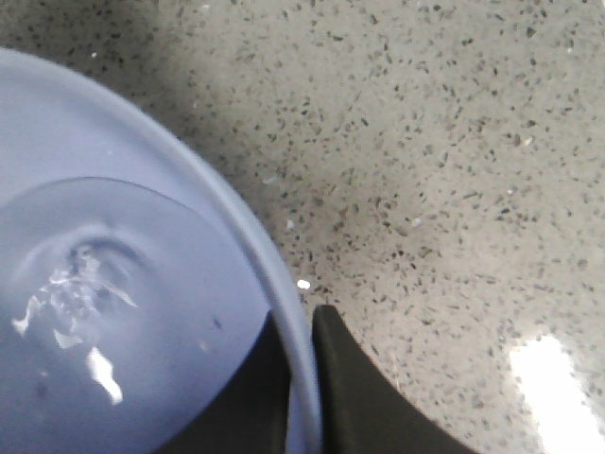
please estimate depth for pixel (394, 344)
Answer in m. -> 0.156m.
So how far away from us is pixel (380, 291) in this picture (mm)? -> 156mm.
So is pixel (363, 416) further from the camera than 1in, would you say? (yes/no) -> Yes.
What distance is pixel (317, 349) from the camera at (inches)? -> 3.8in.
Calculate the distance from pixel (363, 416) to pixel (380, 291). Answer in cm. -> 8.8cm.
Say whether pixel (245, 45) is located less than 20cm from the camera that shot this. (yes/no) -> Yes.
